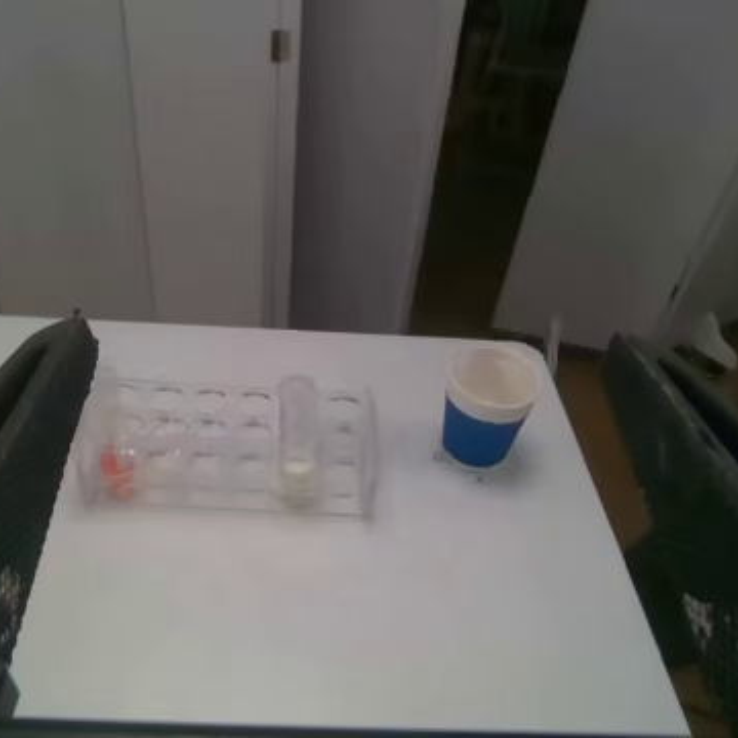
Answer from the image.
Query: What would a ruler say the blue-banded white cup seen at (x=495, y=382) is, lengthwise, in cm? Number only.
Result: 10.2
